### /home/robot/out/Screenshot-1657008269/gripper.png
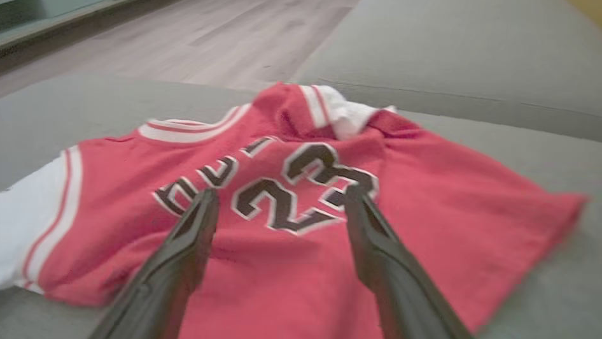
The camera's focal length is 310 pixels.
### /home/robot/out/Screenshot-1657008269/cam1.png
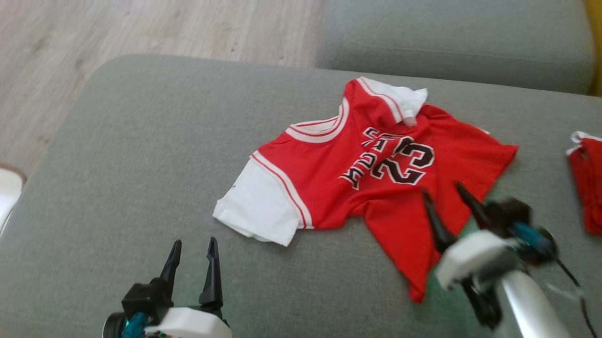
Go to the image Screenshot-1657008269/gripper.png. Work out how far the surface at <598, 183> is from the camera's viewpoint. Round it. 10 inches
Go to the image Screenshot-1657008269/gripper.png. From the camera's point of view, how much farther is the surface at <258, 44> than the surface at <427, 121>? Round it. 52 inches
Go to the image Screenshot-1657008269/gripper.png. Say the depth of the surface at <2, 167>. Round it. 11 inches
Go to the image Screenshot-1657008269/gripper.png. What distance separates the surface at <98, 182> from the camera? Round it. 10 inches
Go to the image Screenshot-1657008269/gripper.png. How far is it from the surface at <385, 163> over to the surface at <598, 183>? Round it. 6 inches
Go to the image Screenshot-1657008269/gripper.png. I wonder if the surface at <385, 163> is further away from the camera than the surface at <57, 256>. yes
